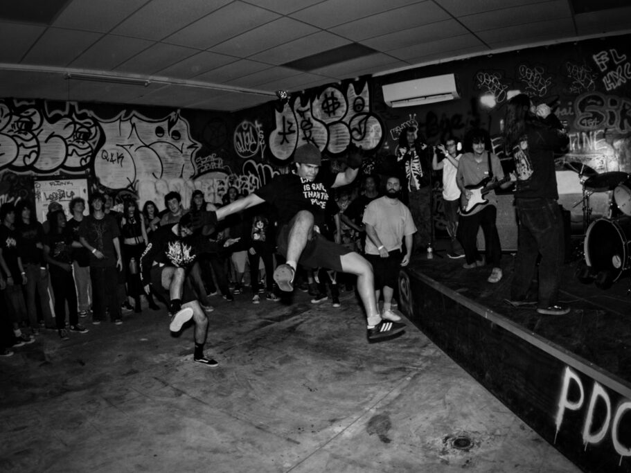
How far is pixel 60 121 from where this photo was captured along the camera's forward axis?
9.30 m

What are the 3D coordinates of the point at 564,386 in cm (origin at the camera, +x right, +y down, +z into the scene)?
(177, 106, 296)

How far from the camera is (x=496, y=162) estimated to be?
5.87 metres

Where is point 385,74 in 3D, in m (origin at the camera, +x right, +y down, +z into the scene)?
(1.47, -3.39, 8.80)

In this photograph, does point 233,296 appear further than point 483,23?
Yes

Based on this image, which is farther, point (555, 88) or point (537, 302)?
point (555, 88)

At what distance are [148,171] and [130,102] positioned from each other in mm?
1645

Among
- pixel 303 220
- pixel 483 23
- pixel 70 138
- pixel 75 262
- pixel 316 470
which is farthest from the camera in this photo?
pixel 70 138

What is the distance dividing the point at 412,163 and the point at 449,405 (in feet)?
17.6

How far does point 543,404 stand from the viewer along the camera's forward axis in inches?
126

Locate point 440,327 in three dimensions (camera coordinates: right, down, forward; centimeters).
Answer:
(155, 113, 516)

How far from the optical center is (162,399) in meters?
4.42

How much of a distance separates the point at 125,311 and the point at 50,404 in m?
3.75

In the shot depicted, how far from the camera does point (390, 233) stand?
18.8 ft

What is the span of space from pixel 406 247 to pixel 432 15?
3223 millimetres

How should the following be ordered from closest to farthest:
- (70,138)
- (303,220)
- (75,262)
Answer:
(303,220) < (75,262) < (70,138)

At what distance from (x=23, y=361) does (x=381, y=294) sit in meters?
5.20

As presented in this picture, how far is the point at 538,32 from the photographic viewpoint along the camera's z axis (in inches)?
265

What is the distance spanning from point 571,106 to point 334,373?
622 cm

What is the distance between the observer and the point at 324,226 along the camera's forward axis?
4573 millimetres

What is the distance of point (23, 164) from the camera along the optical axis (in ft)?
28.9

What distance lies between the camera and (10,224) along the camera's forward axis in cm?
683

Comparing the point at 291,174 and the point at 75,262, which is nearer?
the point at 291,174
